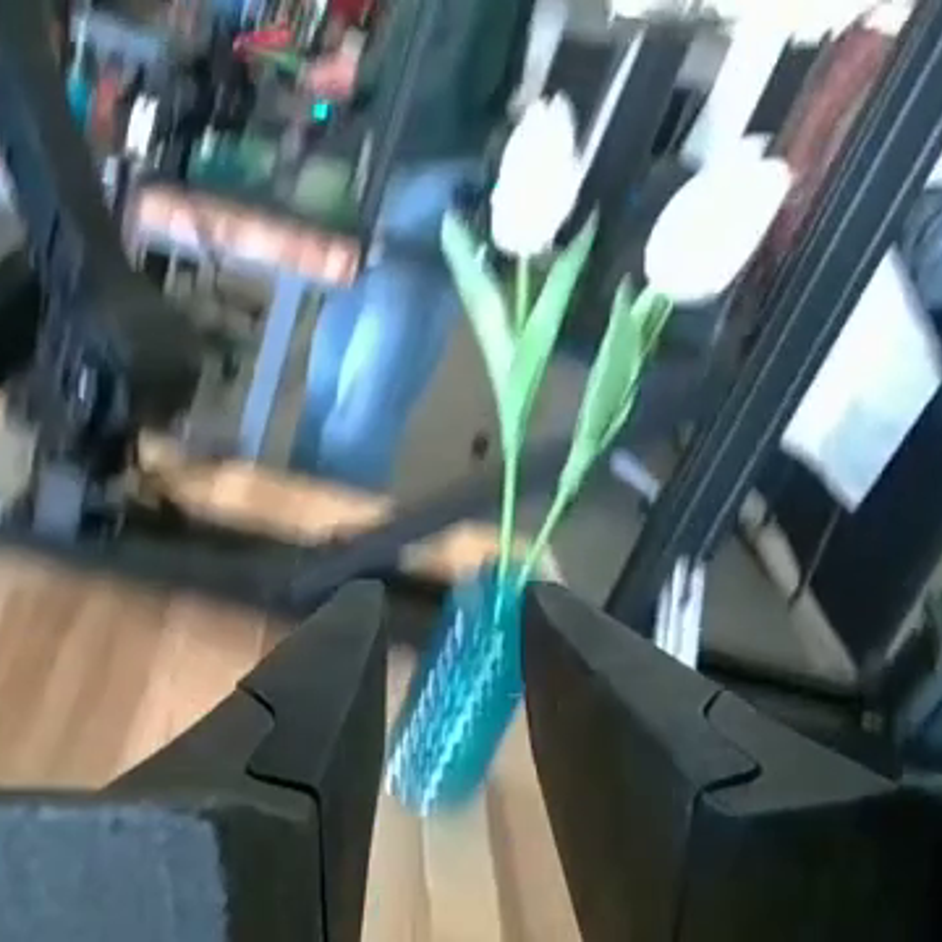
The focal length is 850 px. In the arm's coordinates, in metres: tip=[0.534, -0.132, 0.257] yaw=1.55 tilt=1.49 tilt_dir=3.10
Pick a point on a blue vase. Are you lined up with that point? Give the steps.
Blue vase: at (456, 694)
Going straight down, the gripper lands: below the image
Error right in the image ≈ 0.080 m
Error up in the image ≈ 0.239 m
Image right, in the arm's axes = (cos(yaw), sin(yaw)) = (cos(1.55), sin(1.55)) = (0.021, 1.000)
Image up, in the arm's axes = (-sin(yaw), cos(yaw)) = (-1.000, 0.021)
Move = error right * image right + error up * image up = 0.080 * (0.021, 1.000) + 0.239 * (-1.000, 0.021) = (-0.237, 0.085) m
New position = tip + move = (0.534, -0.132) + (-0.237, 0.085) = (0.297, -0.047) m
Length of the move = sqrt((-0.237)^2 + 0.085^2) = 0.252 m
Lined up (within 0.02 m)? 0.252 >= 0.02, so no
